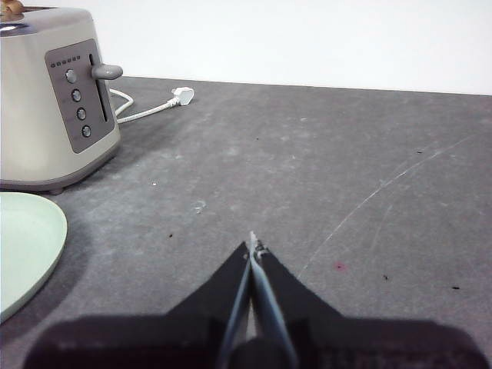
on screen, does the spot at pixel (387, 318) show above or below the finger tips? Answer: below
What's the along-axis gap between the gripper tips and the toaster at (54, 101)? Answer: 24.4cm
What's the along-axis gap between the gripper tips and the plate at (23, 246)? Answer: 15.2cm
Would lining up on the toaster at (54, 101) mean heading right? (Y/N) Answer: N
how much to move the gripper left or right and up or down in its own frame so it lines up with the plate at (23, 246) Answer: left by 20.2cm, down by 9.1cm
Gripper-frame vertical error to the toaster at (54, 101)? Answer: up by 2.2cm
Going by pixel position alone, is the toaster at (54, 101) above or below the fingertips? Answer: above
